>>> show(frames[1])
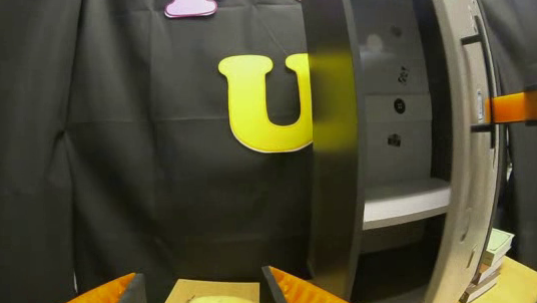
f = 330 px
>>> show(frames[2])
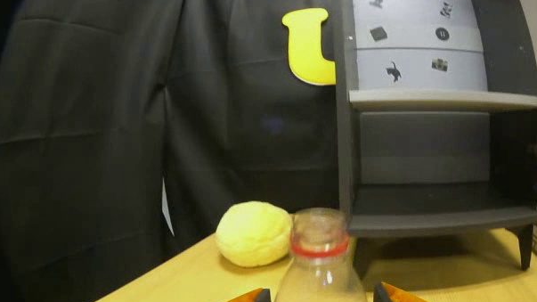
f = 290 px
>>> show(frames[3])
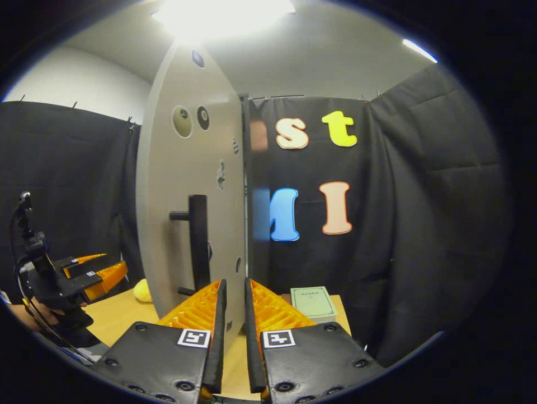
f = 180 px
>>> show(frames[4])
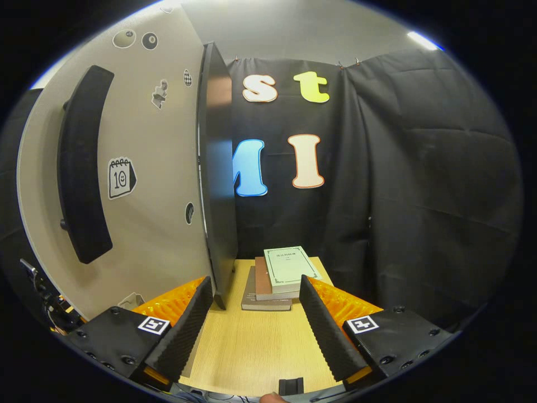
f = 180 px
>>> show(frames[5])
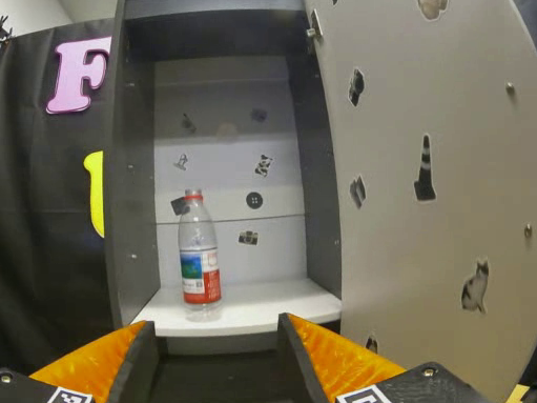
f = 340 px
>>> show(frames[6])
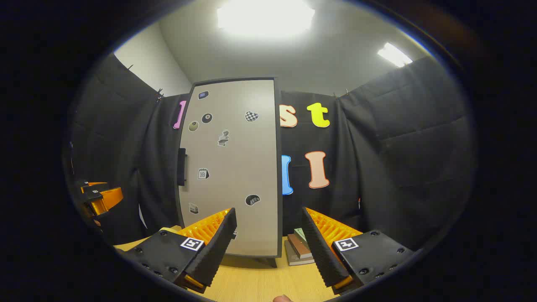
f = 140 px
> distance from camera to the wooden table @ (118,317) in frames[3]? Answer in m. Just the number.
0.285
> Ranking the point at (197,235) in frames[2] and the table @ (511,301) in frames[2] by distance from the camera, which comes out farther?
point at (197,235) in frames[2]
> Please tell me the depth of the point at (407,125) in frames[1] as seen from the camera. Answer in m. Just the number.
0.861
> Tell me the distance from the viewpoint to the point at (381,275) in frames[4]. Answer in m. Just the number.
0.681
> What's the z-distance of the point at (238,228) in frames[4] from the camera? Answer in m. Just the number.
0.804
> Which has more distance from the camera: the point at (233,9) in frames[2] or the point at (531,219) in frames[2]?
point at (233,9) in frames[2]
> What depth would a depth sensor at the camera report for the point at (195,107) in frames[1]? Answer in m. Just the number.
0.905
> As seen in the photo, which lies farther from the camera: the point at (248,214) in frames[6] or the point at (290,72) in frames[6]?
point at (290,72) in frames[6]
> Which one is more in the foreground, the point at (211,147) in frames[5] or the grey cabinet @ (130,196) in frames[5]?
grey cabinet @ (130,196) in frames[5]
